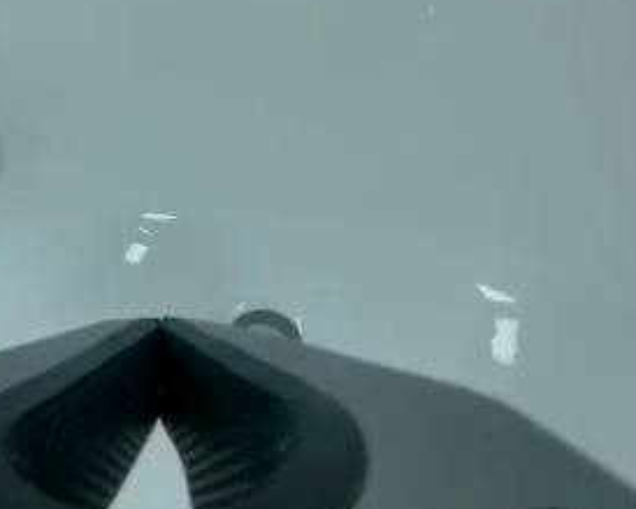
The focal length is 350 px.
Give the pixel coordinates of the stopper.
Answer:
(263, 321)

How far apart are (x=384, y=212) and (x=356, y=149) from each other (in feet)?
0.166

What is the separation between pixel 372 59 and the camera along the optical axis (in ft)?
0.671

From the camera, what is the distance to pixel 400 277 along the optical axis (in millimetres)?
290

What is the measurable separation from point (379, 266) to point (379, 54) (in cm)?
15.0

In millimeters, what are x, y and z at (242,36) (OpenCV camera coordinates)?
(-40, -140, 199)

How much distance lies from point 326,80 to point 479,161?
0.114 metres

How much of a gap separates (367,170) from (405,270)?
83mm

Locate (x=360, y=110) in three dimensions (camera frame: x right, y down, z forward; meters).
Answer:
(0.032, -0.090, 0.226)

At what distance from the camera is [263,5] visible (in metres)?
0.183

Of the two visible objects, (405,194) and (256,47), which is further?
(405,194)

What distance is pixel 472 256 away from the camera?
269mm

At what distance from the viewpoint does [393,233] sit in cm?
27.5

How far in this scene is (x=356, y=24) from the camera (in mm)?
191

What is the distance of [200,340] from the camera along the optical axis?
95 mm

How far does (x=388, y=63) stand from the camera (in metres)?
0.206
